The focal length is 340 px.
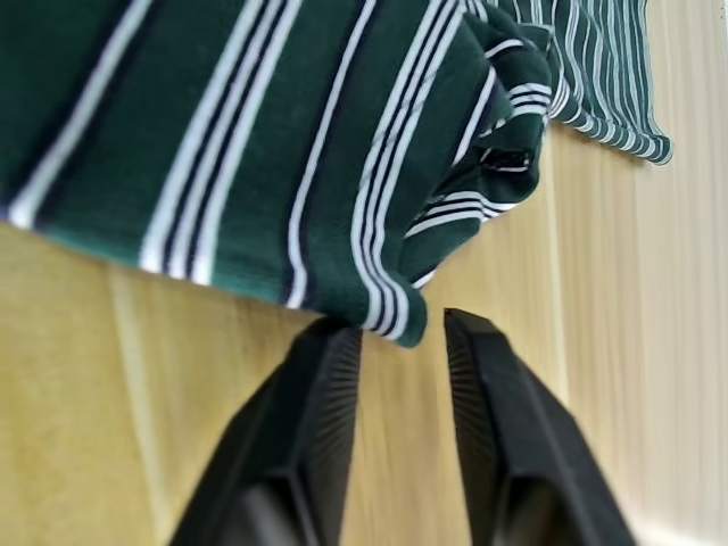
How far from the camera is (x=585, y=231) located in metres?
0.198

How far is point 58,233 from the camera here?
3.25 inches

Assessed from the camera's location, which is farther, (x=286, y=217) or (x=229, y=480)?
(x=286, y=217)

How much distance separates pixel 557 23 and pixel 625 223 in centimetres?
12.6

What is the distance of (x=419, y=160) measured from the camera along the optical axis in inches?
4.40

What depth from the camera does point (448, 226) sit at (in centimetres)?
12.8

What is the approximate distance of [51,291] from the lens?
0.084 m

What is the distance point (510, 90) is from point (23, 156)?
151 mm

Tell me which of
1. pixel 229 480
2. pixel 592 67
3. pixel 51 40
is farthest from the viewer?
pixel 592 67

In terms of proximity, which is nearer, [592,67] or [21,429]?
[21,429]

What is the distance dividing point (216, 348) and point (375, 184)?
6.7 centimetres

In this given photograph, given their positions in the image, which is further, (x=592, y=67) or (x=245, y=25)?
(x=592, y=67)

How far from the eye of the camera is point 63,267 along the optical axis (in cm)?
8.5

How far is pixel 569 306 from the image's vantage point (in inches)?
7.49

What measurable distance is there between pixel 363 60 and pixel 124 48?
6.1 cm

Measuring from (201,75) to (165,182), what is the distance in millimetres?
29

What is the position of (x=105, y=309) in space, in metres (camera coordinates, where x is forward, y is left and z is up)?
(0.089, 0.069, -0.005)

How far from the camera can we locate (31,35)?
0.075 metres

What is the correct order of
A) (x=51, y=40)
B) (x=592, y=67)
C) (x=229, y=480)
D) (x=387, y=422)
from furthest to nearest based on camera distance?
1. (x=592, y=67)
2. (x=387, y=422)
3. (x=51, y=40)
4. (x=229, y=480)

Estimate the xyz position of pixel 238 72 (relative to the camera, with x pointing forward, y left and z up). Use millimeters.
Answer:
(90, 35, 57)

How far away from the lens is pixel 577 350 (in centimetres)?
19.4

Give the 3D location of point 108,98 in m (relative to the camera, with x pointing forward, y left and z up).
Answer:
(0.083, 0.064, 0.047)
